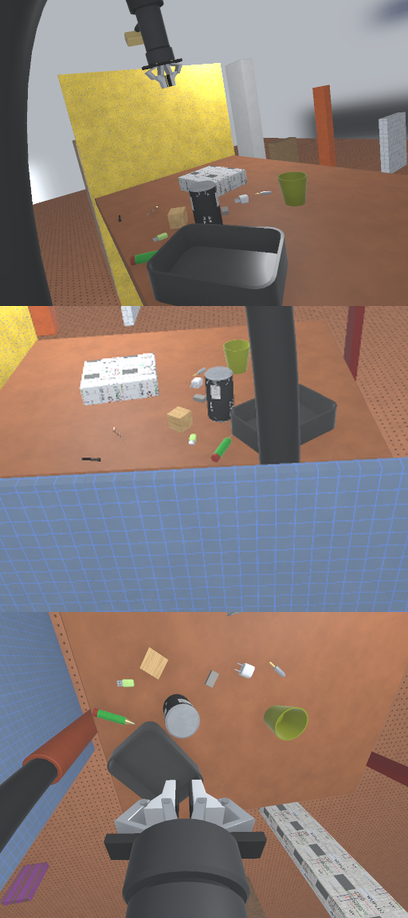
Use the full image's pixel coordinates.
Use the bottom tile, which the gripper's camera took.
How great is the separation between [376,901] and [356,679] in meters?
1.111

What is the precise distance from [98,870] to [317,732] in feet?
6.732

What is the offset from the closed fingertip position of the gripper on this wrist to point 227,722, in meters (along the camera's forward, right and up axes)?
(0.363, 0.072, 0.128)

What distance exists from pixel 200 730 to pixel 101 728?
0.801 feet

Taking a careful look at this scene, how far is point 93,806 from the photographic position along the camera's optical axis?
4.610 ft

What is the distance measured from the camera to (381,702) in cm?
58.9

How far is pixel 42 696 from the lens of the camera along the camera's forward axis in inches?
28.30

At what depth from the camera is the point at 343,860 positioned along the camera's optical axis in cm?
125.0

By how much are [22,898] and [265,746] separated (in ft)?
6.534

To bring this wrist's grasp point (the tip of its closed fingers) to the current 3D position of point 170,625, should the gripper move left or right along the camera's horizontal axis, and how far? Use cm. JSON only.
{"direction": "left", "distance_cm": 5.3}

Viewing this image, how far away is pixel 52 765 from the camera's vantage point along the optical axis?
0.434m

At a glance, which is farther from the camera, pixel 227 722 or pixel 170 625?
pixel 227 722

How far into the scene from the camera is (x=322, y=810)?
1961 mm

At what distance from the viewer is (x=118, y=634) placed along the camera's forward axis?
371 millimetres

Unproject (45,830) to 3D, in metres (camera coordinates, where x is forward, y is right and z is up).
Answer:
(1.411, -1.263, -0.519)

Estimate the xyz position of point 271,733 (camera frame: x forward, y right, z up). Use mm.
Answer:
(559, 178, 86)

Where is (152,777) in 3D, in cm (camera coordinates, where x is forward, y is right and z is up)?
(53.7, -14.8, -3.5)

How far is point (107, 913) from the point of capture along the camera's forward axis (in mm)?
2096

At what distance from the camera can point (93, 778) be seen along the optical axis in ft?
4.260

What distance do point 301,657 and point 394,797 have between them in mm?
2282

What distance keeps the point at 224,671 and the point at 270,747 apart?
248 mm
